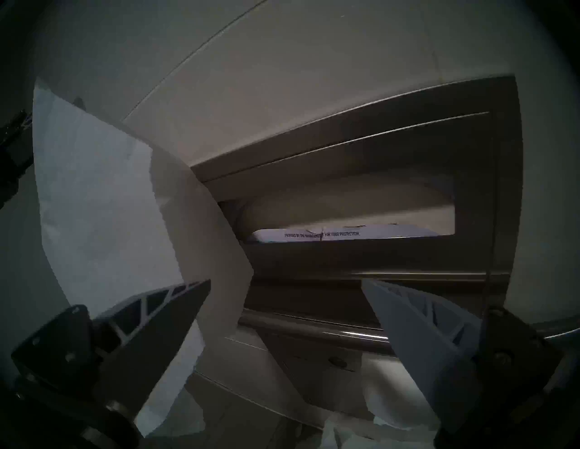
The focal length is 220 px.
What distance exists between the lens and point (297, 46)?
0.178 metres

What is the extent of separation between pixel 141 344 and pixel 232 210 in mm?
299

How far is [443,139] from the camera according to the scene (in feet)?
0.532

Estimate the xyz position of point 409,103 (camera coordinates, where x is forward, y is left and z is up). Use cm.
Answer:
(16.1, -9.8, 9.5)

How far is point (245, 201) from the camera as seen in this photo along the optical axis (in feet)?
1.088

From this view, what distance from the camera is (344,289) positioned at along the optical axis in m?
0.318

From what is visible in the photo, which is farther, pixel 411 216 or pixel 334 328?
pixel 334 328

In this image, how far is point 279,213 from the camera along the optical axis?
1.023 ft

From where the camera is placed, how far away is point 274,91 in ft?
0.688

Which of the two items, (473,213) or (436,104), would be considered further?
(473,213)

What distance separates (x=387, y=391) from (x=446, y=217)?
0.281 meters

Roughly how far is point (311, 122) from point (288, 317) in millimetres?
254

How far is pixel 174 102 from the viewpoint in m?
0.268

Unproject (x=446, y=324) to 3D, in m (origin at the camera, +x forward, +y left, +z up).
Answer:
(0.067, -0.055, -0.035)

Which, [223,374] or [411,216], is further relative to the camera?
[223,374]

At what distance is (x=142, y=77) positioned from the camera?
0.880ft

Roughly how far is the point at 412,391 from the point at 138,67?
610mm

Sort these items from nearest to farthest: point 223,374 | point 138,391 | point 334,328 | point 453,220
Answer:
point 138,391
point 453,220
point 334,328
point 223,374

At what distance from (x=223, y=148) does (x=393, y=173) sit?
202 millimetres

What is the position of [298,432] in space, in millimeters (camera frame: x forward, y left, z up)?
(800, -50, -895)

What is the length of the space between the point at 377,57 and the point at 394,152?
0.261ft

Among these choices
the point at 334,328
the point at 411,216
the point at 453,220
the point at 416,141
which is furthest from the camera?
the point at 334,328

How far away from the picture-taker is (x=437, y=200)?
21.3 centimetres
